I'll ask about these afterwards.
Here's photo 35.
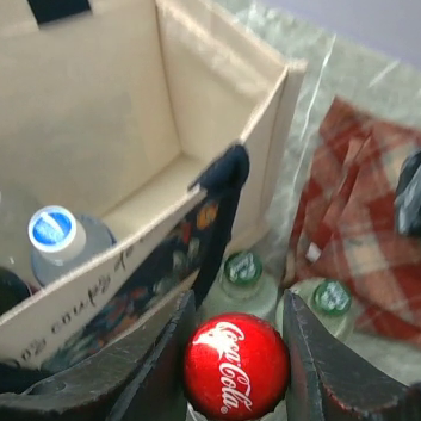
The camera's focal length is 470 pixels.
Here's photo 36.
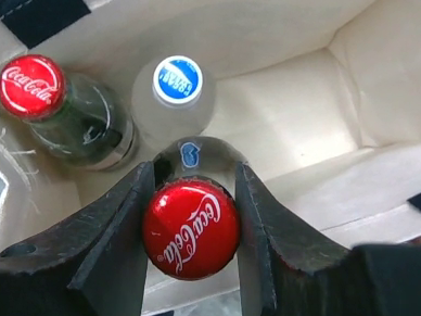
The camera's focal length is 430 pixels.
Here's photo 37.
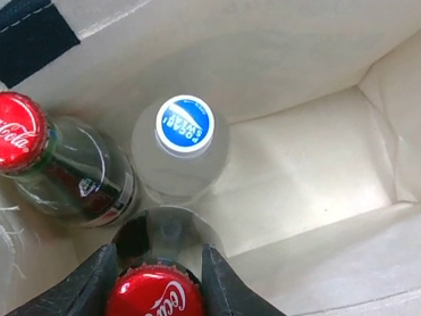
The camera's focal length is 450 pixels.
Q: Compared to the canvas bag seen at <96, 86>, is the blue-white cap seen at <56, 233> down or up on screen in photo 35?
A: Down
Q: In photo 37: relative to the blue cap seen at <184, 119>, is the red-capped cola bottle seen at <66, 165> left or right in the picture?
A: Left
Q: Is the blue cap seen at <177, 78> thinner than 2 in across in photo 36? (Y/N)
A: Y
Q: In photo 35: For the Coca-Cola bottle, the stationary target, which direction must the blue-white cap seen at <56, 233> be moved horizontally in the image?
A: Right
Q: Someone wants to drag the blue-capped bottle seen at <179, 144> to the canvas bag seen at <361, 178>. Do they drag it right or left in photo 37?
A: Right
